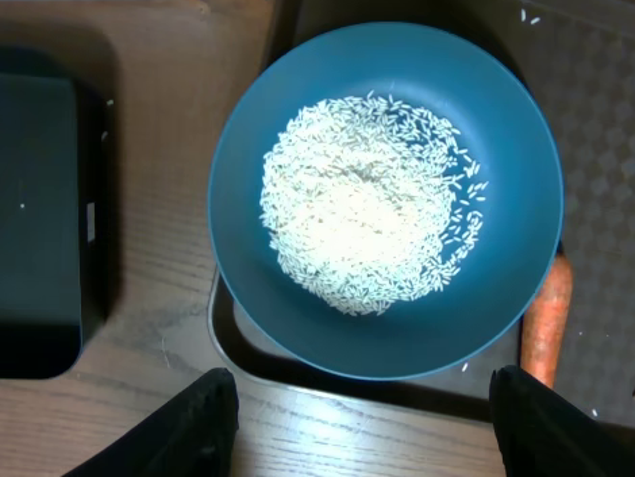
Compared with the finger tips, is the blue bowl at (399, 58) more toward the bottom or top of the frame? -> Top
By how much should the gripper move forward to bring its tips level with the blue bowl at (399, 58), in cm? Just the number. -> 21.2
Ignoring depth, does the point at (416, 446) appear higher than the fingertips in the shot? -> No
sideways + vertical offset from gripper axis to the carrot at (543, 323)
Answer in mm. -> right 119 / down 109
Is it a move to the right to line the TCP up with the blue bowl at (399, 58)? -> Yes
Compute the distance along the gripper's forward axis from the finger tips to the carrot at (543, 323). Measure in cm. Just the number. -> 16.5
